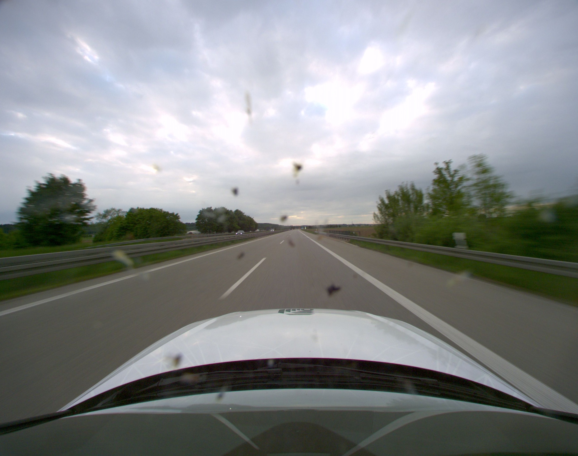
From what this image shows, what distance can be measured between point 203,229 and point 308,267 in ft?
226

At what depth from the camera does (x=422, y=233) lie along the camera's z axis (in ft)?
47.3

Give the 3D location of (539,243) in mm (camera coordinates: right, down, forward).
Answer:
(8556, 579, 7501)

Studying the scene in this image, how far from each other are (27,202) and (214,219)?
49685mm

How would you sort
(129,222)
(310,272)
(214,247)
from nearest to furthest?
(310,272)
(214,247)
(129,222)

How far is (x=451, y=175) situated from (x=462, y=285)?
2457 centimetres

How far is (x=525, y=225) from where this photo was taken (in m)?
7.78

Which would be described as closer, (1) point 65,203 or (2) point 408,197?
(2) point 408,197

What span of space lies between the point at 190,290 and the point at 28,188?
1401 inches

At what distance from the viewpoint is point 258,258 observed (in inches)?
445

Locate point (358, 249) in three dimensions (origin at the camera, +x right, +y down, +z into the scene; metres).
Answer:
(4.66, 1.62, 15.36)

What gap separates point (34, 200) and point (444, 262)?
40858mm

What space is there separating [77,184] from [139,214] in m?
34.7

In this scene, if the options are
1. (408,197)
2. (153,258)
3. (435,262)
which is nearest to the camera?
(435,262)

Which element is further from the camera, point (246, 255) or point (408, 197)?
point (408, 197)

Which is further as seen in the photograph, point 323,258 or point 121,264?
point 323,258

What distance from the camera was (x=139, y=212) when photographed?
58.6 m

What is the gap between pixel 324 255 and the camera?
12.5 metres

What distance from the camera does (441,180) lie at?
78.2ft

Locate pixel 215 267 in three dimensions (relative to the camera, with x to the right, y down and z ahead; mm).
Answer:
(-3147, 1645, 8748)

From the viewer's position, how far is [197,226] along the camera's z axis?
7150cm

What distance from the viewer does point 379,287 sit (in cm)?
548

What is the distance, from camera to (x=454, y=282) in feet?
19.5
